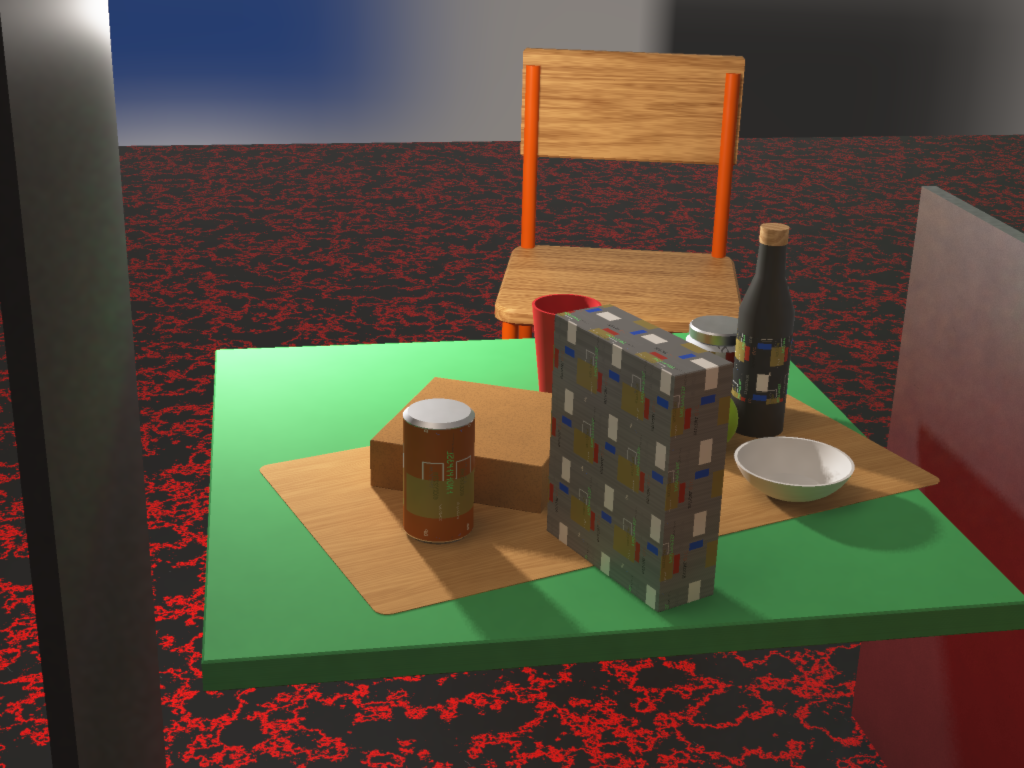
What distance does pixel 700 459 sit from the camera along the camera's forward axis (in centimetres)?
118.6

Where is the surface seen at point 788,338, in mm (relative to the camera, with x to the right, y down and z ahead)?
(297, -49, 1539)

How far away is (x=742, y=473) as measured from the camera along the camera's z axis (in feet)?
4.69

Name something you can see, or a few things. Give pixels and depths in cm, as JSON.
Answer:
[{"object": "bowl", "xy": [793, 467], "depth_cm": 148.2}, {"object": "box", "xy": [638, 453], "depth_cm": 120.2}]

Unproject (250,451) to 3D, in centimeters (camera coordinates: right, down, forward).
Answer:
(-27.5, 7.1, 150.7)

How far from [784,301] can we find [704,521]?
0.39 m

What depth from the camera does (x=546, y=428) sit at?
1454 mm

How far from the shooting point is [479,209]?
4.92 meters

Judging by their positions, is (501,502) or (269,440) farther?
(269,440)

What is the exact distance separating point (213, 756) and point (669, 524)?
43.57 inches

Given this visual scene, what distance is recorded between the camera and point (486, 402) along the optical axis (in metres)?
1.51

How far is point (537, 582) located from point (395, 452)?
0.23 m

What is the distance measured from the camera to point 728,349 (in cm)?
159.7

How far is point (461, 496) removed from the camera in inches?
51.63

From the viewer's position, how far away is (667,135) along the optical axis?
276.4 cm

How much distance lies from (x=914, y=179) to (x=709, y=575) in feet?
15.04

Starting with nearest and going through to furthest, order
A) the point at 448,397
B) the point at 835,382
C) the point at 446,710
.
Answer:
the point at 448,397, the point at 446,710, the point at 835,382

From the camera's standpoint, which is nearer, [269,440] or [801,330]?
[269,440]
